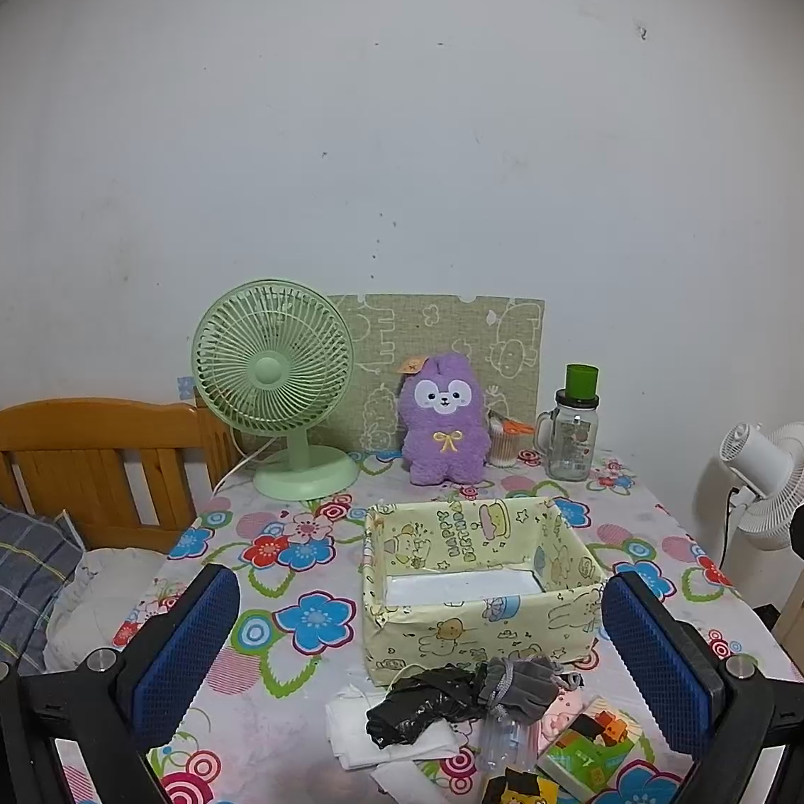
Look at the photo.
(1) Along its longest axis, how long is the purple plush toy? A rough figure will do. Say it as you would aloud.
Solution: Twenty-two centimetres
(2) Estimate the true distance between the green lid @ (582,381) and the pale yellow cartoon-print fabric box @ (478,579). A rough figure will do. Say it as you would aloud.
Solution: Thirty-six centimetres
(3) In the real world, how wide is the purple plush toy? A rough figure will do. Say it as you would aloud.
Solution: Fourteen centimetres
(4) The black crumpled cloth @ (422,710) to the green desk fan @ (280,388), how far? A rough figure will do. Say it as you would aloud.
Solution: Forty-one centimetres
